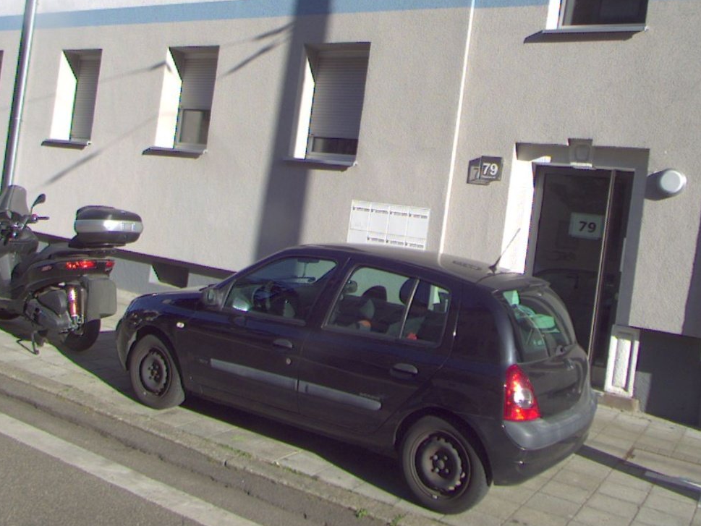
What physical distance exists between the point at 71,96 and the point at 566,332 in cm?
1013

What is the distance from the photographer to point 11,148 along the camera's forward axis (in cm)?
1253

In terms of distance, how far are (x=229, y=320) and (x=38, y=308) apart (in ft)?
8.61

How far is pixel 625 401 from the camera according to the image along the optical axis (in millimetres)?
7147

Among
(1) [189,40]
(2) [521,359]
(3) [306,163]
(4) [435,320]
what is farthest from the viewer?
(1) [189,40]

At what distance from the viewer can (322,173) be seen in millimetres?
9023

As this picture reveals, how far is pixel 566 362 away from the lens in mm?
4508

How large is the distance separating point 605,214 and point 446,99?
8.48ft

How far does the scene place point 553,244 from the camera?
9.26 m

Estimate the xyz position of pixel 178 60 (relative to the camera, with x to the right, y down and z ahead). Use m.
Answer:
(-2.61, -2.97, 10.77)

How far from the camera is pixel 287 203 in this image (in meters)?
9.29

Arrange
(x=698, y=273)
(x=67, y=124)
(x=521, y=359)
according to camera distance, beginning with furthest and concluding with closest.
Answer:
(x=67, y=124) → (x=698, y=273) → (x=521, y=359)

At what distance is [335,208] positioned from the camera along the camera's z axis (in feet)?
29.3

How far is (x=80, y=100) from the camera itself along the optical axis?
12155 millimetres

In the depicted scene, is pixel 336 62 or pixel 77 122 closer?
pixel 336 62

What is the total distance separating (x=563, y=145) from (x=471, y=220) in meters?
1.27

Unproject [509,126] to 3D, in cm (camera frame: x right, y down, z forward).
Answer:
(176, -145, 780)

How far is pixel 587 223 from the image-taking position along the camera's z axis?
7692mm

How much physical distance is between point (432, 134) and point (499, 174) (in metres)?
0.91

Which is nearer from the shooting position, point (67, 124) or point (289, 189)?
point (289, 189)

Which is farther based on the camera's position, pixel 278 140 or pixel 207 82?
pixel 207 82

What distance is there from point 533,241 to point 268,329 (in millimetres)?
4146

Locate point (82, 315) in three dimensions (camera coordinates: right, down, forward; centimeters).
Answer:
(-249, 47, 672)
